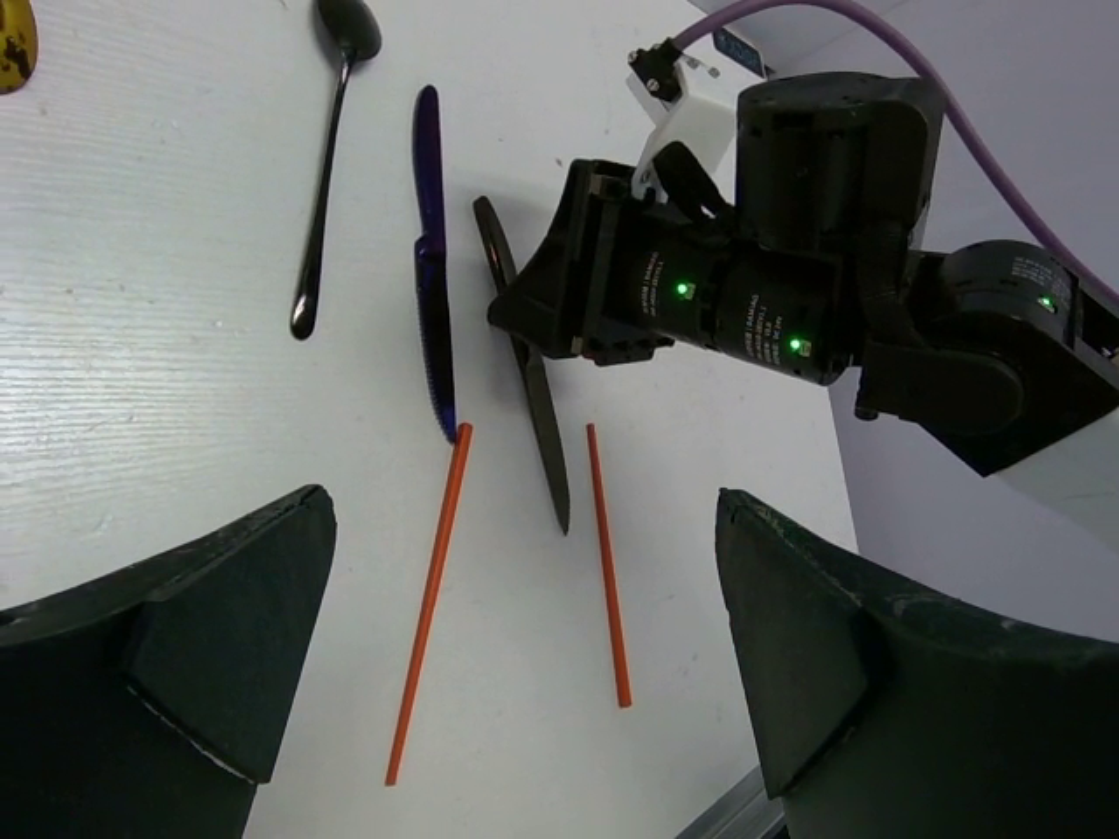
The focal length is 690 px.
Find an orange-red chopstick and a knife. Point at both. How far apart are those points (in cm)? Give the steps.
Orange-red chopstick: at (460, 455), depth: about 38.7 cm
Knife: at (425, 126), depth: about 40.7 cm
Offset in the image plane: about 19.6 cm
Depth offset = 40.7 - 38.7 = 2.0 cm
Total distance = sqrt(offset in the image plane^2 + depth offset^2) = sqrt(19.6^2 + 2.0^2) = 19.7 cm
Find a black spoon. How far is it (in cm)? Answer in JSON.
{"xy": [362, 48], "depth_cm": 37.7}
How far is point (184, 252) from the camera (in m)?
0.302
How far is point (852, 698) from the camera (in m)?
0.081
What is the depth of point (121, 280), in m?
0.282
